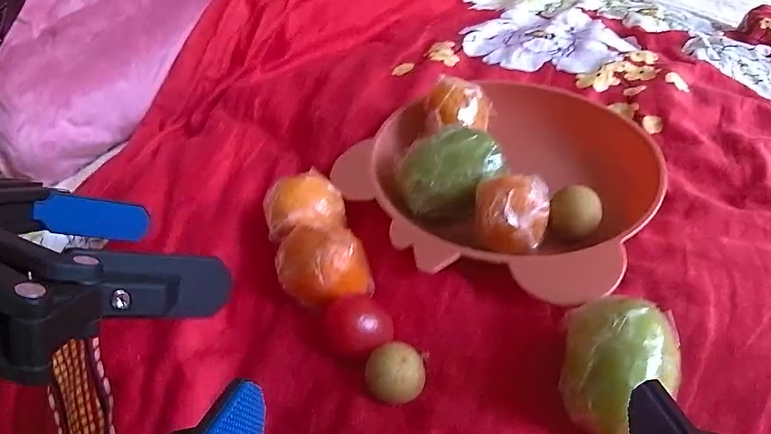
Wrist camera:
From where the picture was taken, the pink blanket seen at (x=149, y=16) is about 0.321 meters away.
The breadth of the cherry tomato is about 0.023 meters.
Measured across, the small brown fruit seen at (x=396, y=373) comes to 0.022 meters.
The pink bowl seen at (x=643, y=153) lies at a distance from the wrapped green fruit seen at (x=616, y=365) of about 0.133 meters.
